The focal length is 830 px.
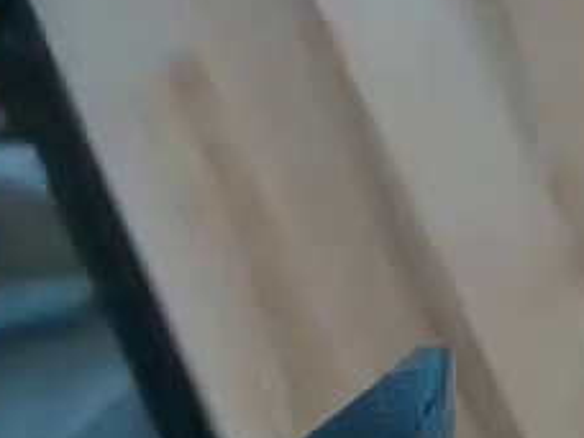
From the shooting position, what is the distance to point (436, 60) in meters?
0.237

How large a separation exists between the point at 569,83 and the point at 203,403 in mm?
155

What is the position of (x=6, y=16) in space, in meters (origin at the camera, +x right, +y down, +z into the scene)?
(-0.092, -0.068, 0.313)

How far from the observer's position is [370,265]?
25.1cm

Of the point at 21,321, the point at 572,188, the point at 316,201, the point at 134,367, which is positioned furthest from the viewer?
the point at 21,321

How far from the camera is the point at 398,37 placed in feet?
0.796

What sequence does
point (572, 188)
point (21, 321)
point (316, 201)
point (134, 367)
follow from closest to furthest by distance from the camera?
point (572, 188)
point (316, 201)
point (134, 367)
point (21, 321)

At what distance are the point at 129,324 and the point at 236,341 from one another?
0.041m

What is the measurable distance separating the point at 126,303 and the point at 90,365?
27 millimetres

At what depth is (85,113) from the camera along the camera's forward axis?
301 millimetres

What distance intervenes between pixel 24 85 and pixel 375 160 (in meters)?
0.132

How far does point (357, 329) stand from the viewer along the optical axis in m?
0.254

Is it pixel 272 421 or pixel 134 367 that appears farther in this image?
pixel 134 367

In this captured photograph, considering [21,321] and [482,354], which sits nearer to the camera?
[482,354]

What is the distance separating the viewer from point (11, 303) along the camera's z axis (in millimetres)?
323

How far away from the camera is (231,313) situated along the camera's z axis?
276 mm

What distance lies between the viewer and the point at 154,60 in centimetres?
28.6

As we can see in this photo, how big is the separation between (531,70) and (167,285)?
0.137 meters

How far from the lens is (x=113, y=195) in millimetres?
297

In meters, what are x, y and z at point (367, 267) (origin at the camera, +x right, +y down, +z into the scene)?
(0.023, 0.014, 0.251)

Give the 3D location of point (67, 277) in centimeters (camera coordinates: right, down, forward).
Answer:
(-7.2, 2.0, 30.9)

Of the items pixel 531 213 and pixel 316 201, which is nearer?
pixel 531 213

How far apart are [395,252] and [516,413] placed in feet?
0.192
